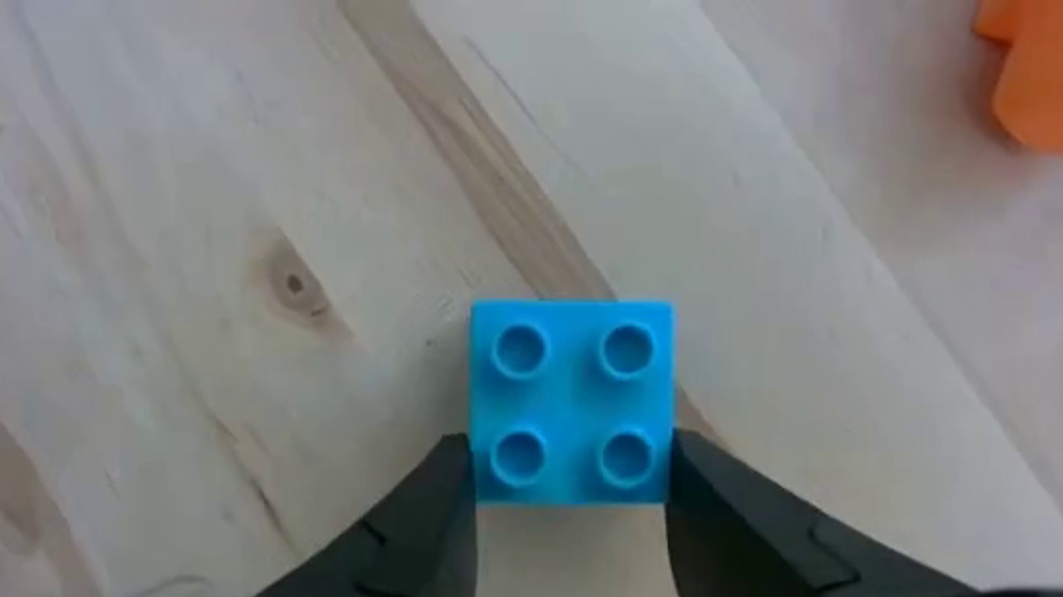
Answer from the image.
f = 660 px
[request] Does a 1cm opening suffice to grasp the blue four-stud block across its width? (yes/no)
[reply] no
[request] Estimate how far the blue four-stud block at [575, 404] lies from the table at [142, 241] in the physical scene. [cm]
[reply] Just about 8.8cm.
